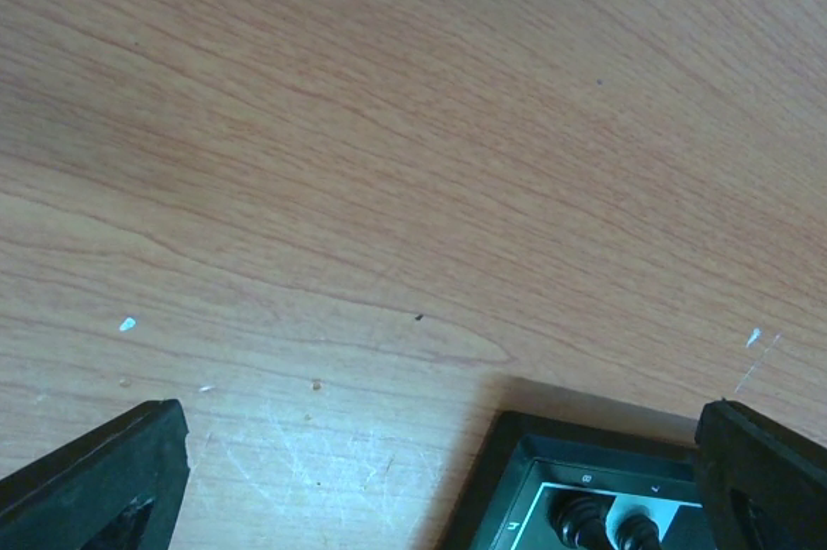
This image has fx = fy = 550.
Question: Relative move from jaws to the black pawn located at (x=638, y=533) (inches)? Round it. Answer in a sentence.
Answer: The end effector reaches the black pawn located at (x=638, y=533) with its fingertips after moving 3 in to the right, 4 in down and 2 in forward.

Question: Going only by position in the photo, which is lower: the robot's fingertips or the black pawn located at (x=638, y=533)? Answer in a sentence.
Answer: In the photo, the black pawn located at (x=638, y=533) appears lower than the robot's fingertips.

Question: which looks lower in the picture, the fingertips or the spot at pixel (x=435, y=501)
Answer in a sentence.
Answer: The spot at pixel (x=435, y=501) is lower in the picture.

